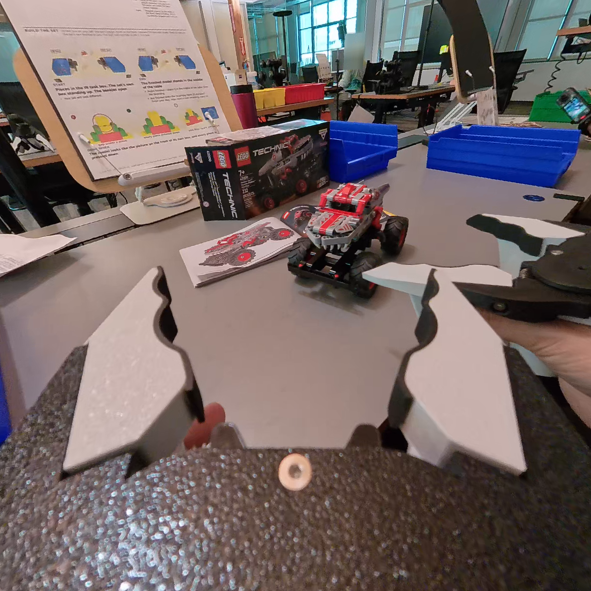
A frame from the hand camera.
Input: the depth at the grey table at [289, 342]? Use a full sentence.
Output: From where the picture was taken, the grey table at [289, 342] is about 295 mm away.
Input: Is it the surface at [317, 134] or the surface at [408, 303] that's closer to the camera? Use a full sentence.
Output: Comparing how far the surface at [317, 134] and the surface at [408, 303] are from the camera, the nearer is the surface at [408, 303].
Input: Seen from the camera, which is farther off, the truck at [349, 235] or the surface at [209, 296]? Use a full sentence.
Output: Measured from the camera, the farther of the truck at [349, 235] and the surface at [209, 296] is the surface at [209, 296].
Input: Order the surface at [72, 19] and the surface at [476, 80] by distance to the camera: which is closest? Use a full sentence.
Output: Of the surface at [72, 19] and the surface at [476, 80], the one in front from the camera's view is the surface at [72, 19].
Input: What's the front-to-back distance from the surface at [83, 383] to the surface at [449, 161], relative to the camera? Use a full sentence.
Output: From the viewpoint, the surface at [449, 161] is farther than the surface at [83, 383] by approximately 615 mm.
